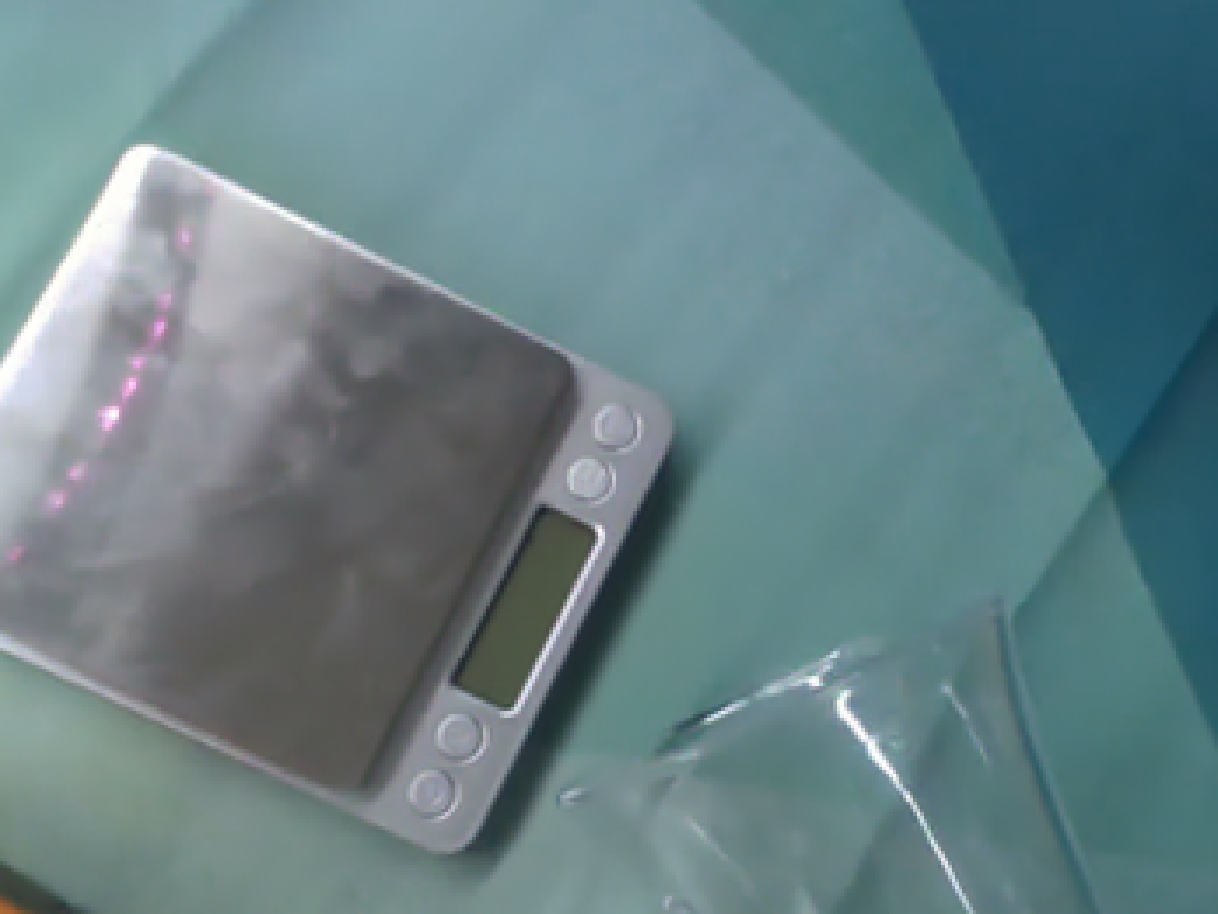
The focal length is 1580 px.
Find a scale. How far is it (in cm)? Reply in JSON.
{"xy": [295, 481], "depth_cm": 31.4}
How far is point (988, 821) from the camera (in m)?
0.338
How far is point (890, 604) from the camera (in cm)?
34.2
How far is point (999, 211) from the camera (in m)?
0.358
